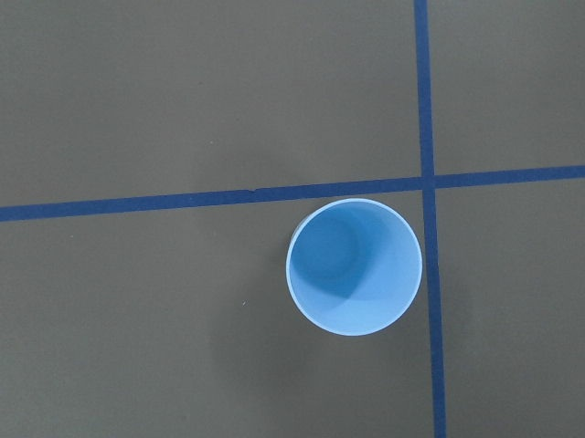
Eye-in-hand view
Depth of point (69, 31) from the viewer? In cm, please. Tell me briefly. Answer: I'd say 28.6 cm.
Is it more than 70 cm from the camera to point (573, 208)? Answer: Nope.
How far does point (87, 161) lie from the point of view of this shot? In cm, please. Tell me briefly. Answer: 29.3 cm or so.
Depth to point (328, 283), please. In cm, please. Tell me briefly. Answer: 30.3 cm.
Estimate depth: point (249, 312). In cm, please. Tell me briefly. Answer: The camera is 31.4 cm from point (249, 312).
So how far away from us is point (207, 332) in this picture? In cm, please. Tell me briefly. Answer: It's roughly 31.1 cm from the lens.
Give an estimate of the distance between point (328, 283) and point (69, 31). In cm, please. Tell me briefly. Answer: Best guess: 24.8 cm.
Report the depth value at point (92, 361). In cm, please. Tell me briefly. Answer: Roughly 30.4 cm from the viewpoint.
